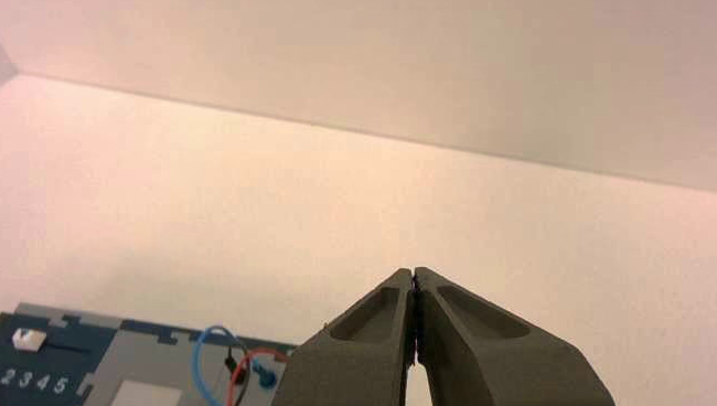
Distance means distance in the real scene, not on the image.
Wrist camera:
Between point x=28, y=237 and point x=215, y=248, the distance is 9.1in.
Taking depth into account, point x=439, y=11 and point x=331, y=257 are 11.6in apart.
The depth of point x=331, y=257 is 20.8in.
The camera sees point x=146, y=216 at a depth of 23.1in.
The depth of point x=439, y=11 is 19.8in.
